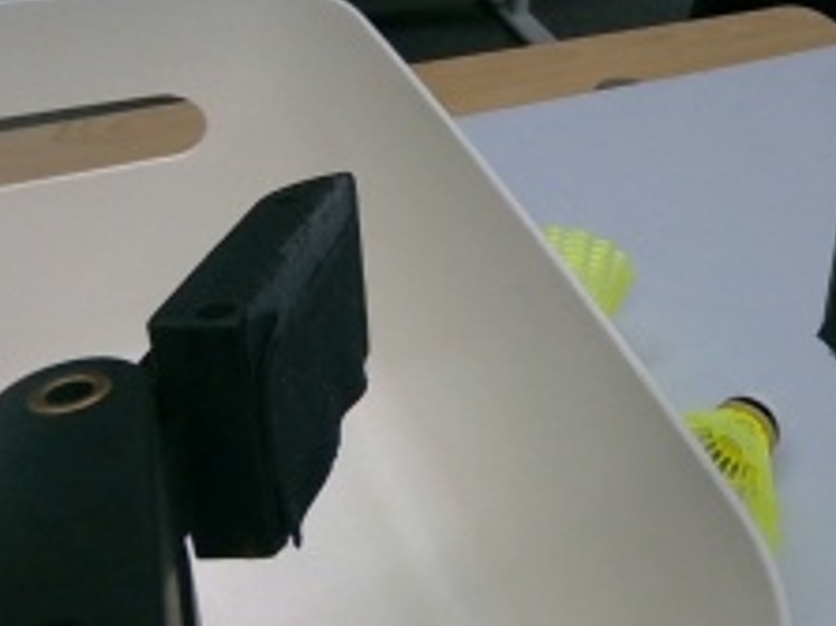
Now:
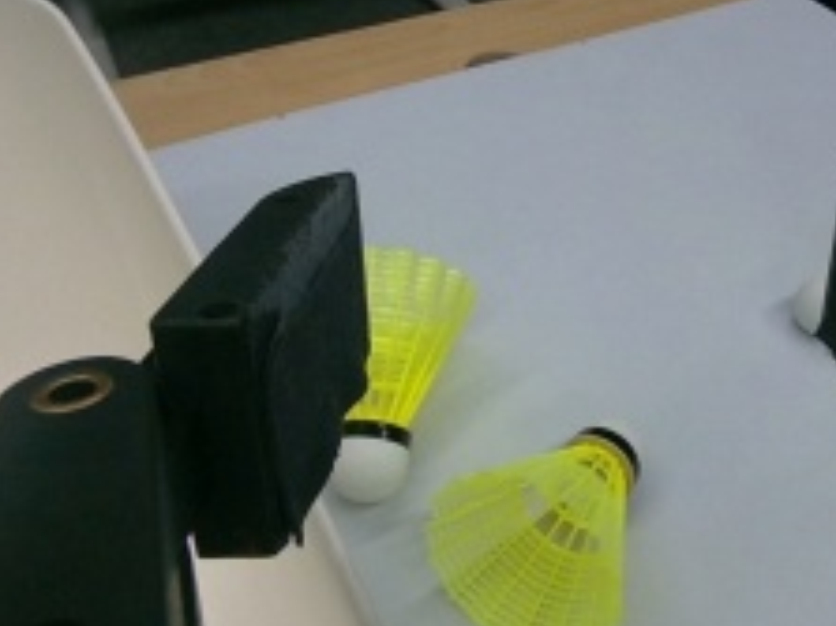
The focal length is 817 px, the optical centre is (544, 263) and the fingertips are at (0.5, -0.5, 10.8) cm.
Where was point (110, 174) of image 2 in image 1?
[394, 143]
